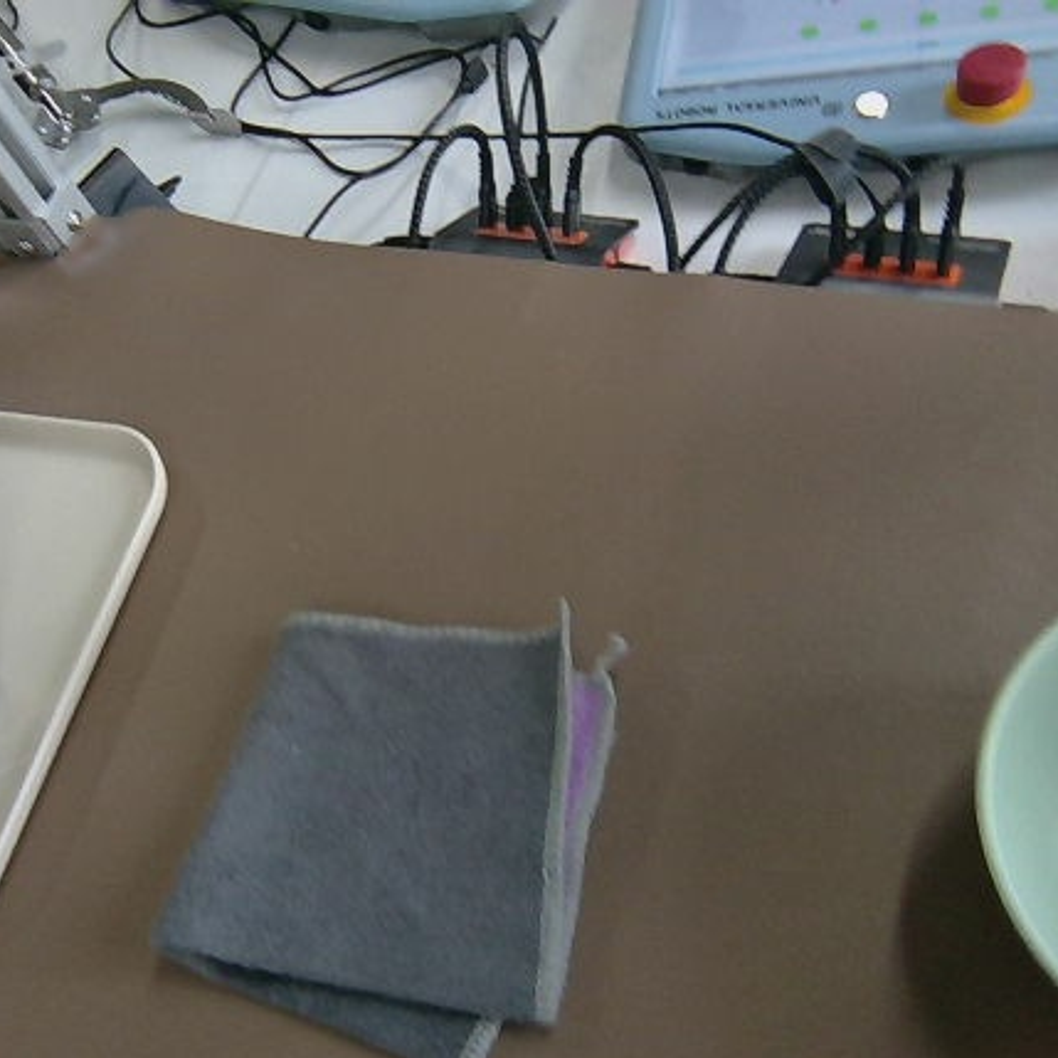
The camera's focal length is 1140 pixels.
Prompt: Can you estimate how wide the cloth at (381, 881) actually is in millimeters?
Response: 121 mm.

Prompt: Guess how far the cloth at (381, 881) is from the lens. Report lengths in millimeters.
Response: 353 mm.

